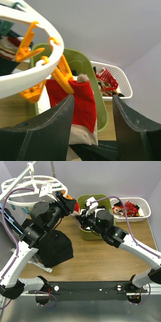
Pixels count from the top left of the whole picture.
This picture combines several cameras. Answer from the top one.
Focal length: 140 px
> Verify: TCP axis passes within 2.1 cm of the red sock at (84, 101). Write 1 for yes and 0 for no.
0
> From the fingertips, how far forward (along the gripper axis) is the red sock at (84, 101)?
Around 21 mm forward.
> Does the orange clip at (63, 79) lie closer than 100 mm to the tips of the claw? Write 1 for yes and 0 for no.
1
